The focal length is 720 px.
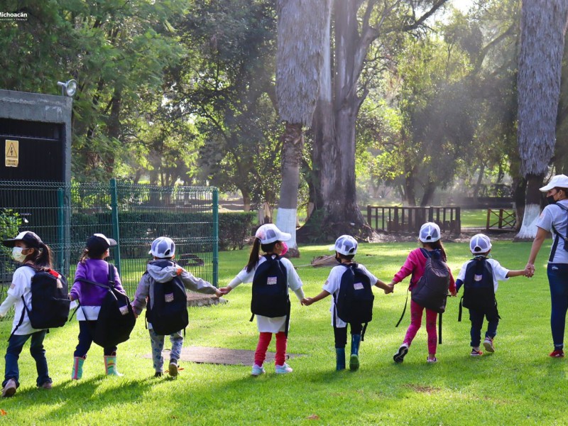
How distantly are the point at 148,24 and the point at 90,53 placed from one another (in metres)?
4.22

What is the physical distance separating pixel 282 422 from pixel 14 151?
1074cm

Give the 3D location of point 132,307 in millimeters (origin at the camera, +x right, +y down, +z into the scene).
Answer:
(-1466, 917, 6973)

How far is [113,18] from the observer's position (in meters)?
20.5

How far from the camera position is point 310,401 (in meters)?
5.98

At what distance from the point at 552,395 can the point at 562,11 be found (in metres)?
25.8

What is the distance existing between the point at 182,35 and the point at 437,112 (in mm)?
13268

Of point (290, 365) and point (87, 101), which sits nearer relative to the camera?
point (290, 365)

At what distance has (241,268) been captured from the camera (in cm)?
1867

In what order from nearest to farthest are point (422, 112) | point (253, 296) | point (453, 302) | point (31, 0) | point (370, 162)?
1. point (253, 296)
2. point (453, 302)
3. point (31, 0)
4. point (422, 112)
5. point (370, 162)

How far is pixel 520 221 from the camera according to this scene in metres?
34.6

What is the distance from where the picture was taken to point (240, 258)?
2214cm

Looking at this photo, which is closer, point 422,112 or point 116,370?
point 116,370

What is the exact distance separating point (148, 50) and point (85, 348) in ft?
53.1

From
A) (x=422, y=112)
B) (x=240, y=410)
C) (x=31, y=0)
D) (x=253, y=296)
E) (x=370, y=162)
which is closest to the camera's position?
(x=240, y=410)

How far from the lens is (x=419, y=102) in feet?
119

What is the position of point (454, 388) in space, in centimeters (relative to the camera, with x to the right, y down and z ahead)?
(151, 155, 639)

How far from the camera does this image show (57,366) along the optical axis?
7.79 metres

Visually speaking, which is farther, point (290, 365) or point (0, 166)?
point (0, 166)

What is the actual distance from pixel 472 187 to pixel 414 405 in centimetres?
7243

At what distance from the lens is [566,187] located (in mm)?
7723

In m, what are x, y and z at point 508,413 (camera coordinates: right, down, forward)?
(1.73, 1.54, 5.54)

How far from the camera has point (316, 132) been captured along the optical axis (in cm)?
3012
